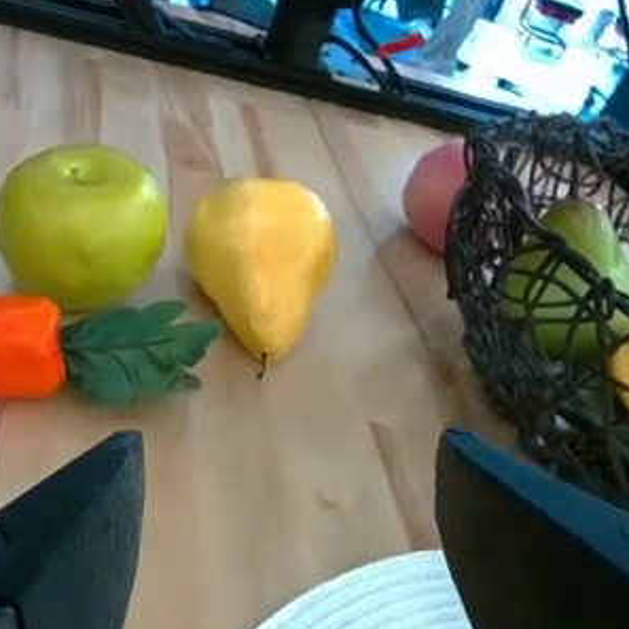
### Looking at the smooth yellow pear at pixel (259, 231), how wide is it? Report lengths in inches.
Approximately 2.9 in

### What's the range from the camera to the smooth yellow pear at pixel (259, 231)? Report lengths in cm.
Approximately 32.9 cm

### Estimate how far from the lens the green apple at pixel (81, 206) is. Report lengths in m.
Approximately 0.292 m

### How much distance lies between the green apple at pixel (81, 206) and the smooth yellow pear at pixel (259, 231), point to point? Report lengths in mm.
Approximately 85 mm

